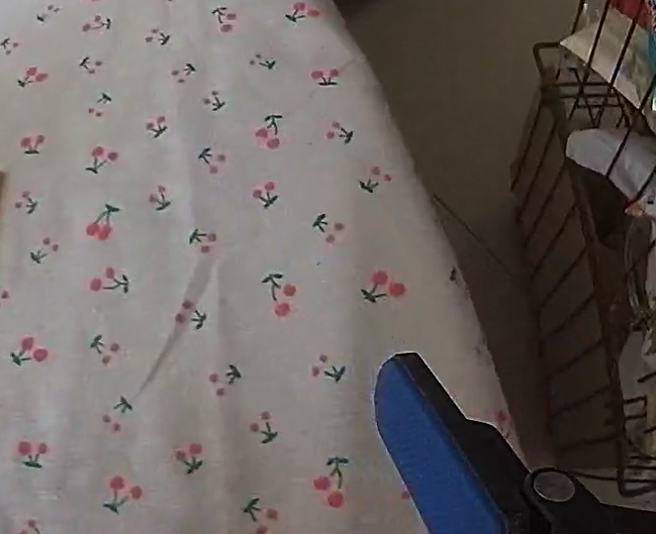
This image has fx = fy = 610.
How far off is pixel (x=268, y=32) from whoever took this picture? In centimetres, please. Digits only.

29

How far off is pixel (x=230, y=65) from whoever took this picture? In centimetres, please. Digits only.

29

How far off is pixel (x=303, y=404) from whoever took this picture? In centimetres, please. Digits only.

23

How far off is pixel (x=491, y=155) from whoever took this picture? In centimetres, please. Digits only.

61

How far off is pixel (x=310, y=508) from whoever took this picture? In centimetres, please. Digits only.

21

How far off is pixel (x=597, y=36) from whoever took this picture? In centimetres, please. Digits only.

31

